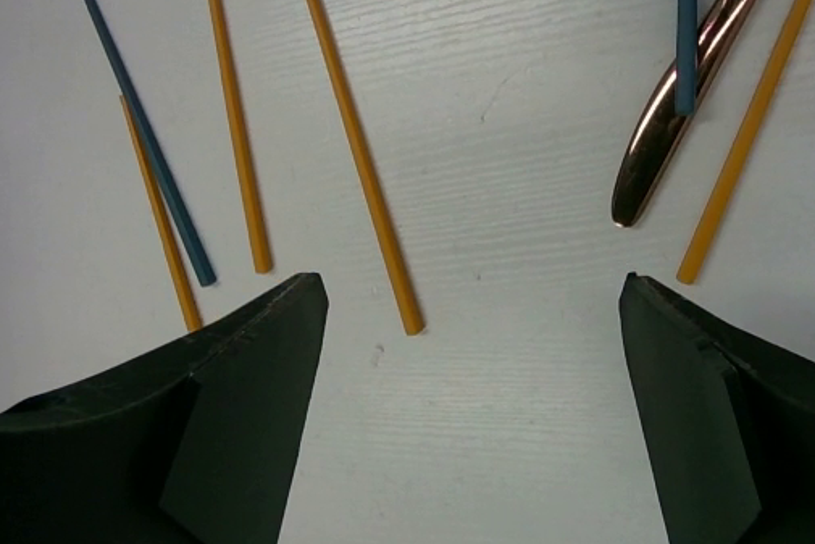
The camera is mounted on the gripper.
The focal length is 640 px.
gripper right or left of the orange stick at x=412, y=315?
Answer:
right
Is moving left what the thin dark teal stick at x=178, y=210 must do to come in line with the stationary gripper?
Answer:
No.
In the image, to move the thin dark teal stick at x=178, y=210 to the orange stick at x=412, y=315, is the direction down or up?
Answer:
down
